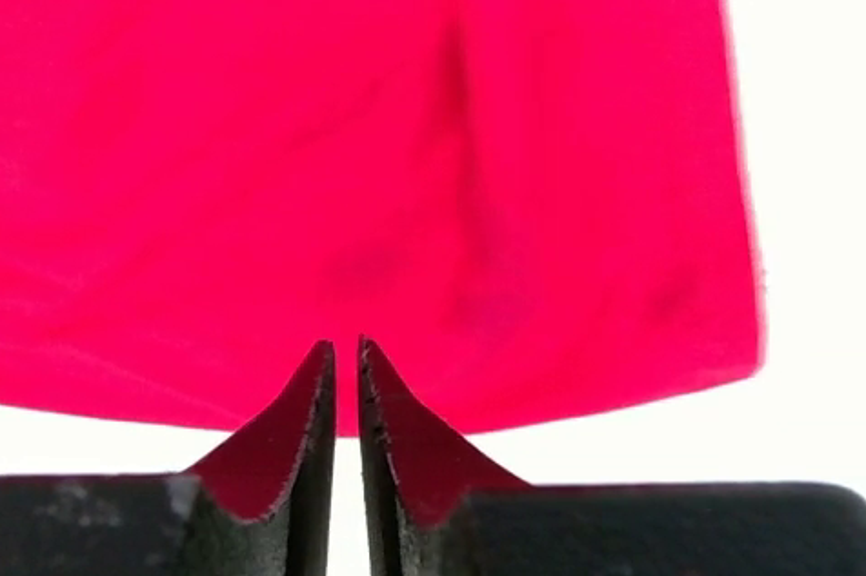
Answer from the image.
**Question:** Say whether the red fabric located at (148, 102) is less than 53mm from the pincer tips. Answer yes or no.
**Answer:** No.

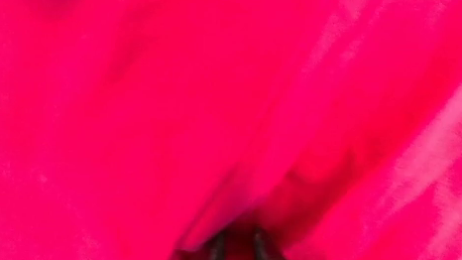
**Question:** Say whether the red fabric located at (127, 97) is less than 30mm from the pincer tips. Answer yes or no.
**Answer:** No.

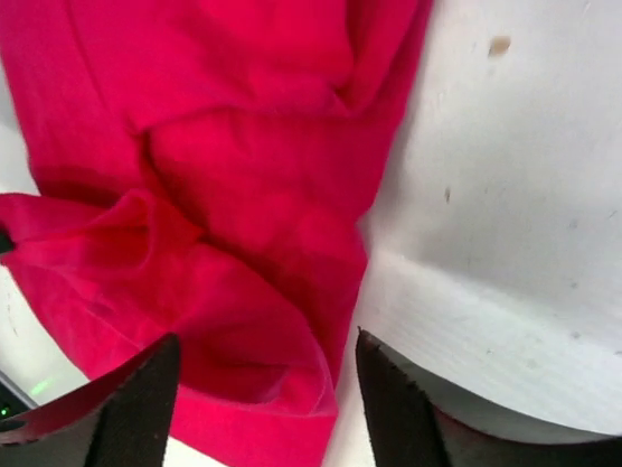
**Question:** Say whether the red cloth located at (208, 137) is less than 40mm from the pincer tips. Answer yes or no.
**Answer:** No.

